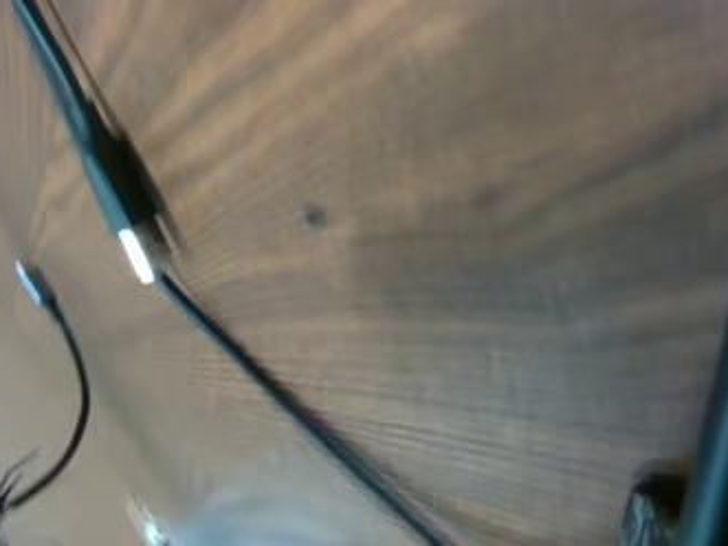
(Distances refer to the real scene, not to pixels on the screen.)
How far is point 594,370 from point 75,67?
0.492 feet

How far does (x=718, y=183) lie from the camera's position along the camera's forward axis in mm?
68

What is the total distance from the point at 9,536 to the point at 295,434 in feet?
2.862

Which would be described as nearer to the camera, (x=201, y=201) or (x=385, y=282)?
(x=385, y=282)

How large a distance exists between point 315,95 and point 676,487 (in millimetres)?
74

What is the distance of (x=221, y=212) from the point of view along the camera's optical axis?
6.28 inches

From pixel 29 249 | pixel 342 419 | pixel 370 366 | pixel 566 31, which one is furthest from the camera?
pixel 29 249

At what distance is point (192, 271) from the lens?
0.196 meters

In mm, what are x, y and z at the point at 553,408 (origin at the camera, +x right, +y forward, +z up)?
(28, 107, -20)

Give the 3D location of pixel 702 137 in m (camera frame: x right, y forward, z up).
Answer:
(0.031, 0.067, 0.012)

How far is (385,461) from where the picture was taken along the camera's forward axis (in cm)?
16.6

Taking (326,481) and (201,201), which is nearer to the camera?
(201,201)

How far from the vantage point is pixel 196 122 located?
14.4 cm

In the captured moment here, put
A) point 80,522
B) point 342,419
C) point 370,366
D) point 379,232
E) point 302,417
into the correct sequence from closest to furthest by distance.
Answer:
point 379,232
point 370,366
point 342,419
point 302,417
point 80,522

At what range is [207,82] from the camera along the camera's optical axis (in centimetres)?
13.1

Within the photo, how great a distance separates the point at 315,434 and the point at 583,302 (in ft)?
0.378

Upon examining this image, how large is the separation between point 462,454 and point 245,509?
0.685 ft

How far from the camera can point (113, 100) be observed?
0.172 meters

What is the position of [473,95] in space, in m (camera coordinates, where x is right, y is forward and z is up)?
(0.013, 0.085, 0.021)

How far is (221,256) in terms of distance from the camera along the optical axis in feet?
0.571

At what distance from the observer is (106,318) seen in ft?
1.085

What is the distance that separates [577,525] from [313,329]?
0.066 m

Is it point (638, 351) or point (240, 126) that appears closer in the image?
point (638, 351)
